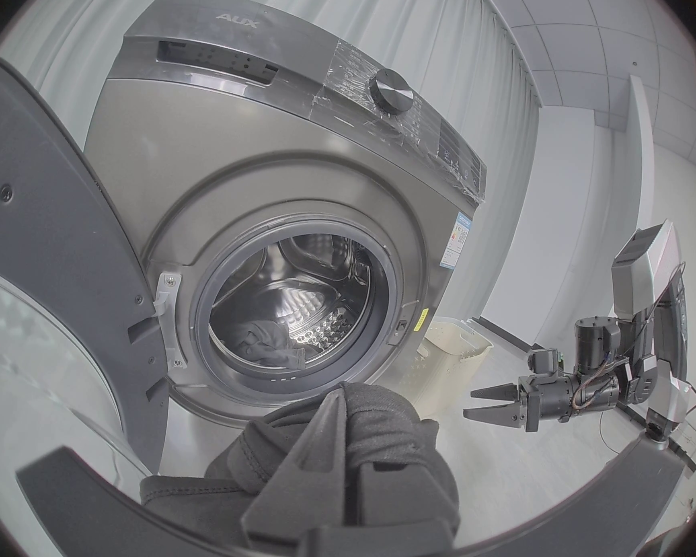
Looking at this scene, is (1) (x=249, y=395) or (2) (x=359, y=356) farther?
(2) (x=359, y=356)

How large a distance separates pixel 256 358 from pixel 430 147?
49.0 cm

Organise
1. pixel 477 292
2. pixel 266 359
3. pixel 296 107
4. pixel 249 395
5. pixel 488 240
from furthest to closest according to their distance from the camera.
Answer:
pixel 477 292 → pixel 488 240 → pixel 266 359 → pixel 249 395 → pixel 296 107

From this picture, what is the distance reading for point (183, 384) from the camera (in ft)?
0.73

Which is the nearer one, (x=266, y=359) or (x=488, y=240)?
(x=266, y=359)

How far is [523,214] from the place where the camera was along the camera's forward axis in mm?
1832

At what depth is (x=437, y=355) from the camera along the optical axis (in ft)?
2.05

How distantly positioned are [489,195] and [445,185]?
149.9 centimetres

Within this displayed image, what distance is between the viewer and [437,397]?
695mm

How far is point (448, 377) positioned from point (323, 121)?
79.6cm

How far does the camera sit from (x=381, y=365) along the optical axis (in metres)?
0.43

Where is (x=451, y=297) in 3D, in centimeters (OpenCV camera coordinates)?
(85.7, 15.4, 162.3)

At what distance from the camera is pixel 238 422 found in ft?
0.95

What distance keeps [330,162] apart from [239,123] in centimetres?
10.2

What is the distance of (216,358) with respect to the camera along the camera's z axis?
0.822 feet

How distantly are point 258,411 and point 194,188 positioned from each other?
34.5 centimetres

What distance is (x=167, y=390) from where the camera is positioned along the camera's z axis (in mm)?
167

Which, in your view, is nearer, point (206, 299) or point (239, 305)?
point (206, 299)

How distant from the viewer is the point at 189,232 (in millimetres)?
173

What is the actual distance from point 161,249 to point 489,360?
191.6cm

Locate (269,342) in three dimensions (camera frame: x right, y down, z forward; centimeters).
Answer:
(-17.6, 14.3, 44.2)

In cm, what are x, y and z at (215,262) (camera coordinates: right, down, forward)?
(-13.8, -1.7, 19.6)

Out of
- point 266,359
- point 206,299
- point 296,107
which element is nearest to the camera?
point 296,107
